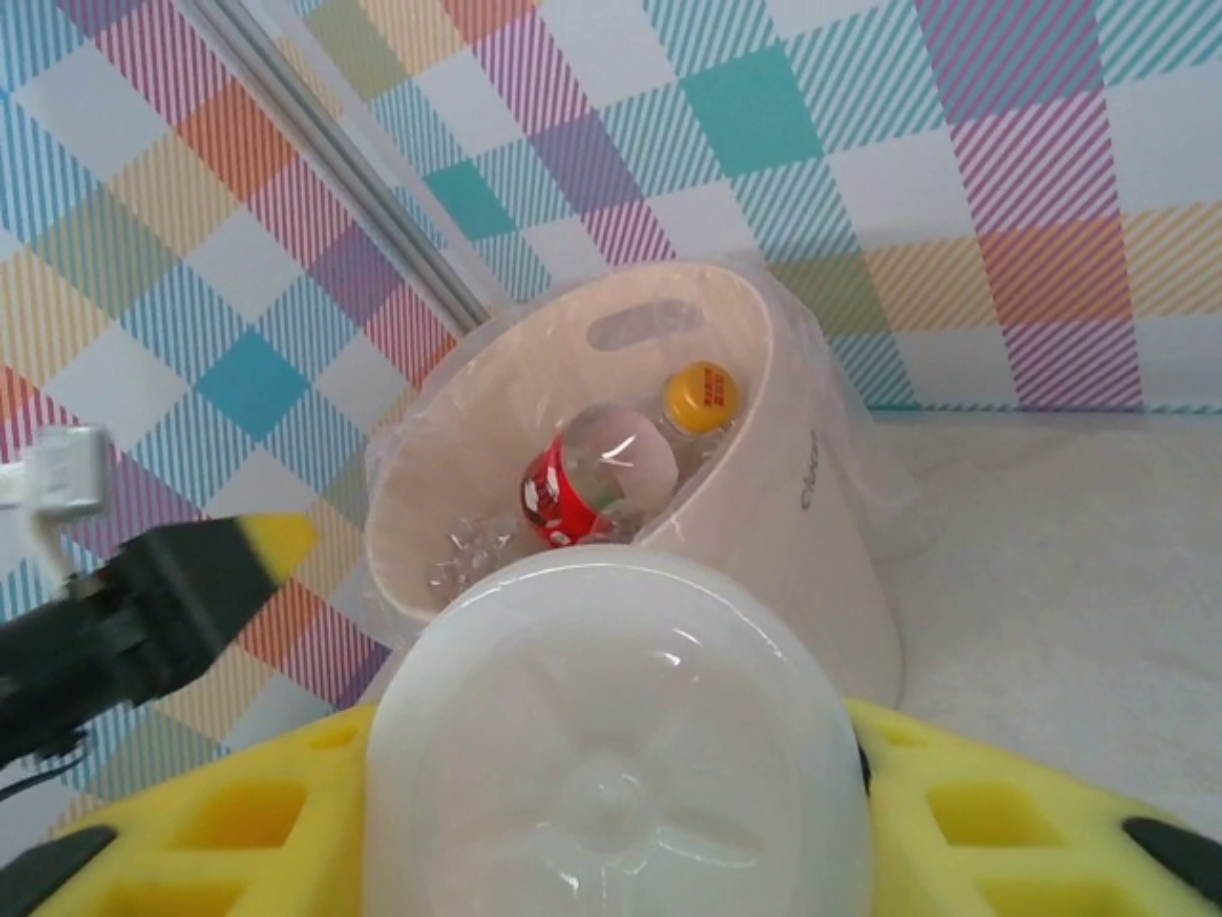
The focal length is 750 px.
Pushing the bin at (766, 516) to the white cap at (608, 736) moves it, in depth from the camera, closer
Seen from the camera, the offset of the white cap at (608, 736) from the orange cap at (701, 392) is 4.3 cm left, 5.9 cm down and 24.9 cm back.
